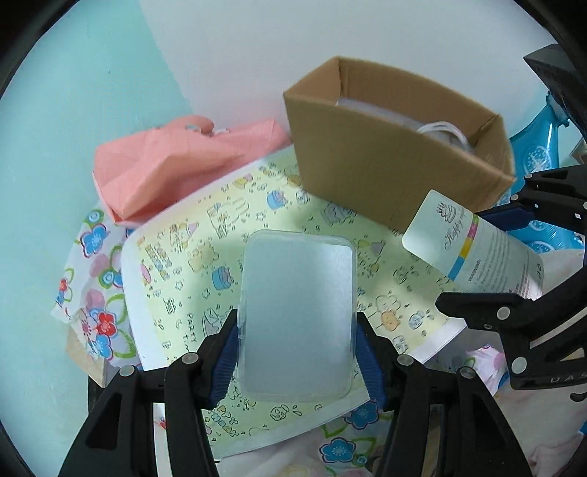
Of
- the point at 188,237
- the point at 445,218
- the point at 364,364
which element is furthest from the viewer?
the point at 188,237

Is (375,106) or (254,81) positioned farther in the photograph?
(254,81)

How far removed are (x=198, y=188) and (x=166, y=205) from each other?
0.211 feet

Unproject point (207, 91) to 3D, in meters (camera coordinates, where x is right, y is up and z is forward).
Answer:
(-0.181, 0.334, 0.368)

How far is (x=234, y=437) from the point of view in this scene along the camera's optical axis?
202 millimetres

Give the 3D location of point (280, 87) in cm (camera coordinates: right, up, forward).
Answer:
(-2.3, 30.5, 34.7)

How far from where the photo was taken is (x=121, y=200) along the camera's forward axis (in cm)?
23.7

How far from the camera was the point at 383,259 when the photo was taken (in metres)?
0.27

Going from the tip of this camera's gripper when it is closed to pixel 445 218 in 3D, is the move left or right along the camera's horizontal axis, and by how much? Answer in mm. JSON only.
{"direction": "right", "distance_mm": 94}

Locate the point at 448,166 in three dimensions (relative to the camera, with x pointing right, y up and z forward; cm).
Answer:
(12.4, 6.6, 13.9)

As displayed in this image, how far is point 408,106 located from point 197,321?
39.0 cm

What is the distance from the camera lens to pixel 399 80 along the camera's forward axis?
0.639ft

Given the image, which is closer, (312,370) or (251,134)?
(312,370)

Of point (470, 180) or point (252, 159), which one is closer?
point (470, 180)

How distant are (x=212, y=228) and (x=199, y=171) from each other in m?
0.10

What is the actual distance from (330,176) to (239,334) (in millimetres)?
201

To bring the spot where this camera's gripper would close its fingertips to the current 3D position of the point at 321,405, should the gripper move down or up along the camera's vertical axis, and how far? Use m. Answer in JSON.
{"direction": "down", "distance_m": 0.145}

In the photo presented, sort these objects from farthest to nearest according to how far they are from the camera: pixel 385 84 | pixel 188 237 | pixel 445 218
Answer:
pixel 188 237 → pixel 385 84 → pixel 445 218

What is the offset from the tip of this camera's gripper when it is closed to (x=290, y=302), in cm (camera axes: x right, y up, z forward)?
(-0.1, 0.8, -1.7)

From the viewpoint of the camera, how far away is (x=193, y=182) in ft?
1.10

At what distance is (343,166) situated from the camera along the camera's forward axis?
0.22 m

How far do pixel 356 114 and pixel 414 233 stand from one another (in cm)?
10.3

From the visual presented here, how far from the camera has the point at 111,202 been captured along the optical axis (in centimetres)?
23.3

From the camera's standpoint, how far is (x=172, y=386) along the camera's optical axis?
58 mm

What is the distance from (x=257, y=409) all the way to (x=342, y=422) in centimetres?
10.4

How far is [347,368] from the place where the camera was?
10.8 cm

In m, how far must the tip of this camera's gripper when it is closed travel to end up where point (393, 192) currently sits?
0.16
